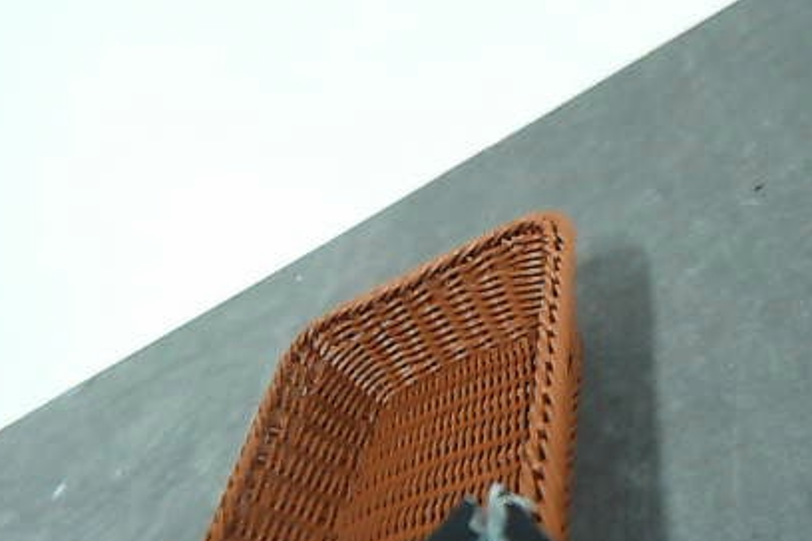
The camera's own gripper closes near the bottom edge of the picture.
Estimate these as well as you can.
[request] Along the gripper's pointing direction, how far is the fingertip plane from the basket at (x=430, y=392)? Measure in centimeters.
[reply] Roughly 33 centimeters ahead of the tips.
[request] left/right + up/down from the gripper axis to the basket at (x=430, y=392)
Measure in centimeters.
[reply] The gripper should go 4 centimeters to the left and 13 centimeters down.
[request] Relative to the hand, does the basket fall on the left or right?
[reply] The basket? left.
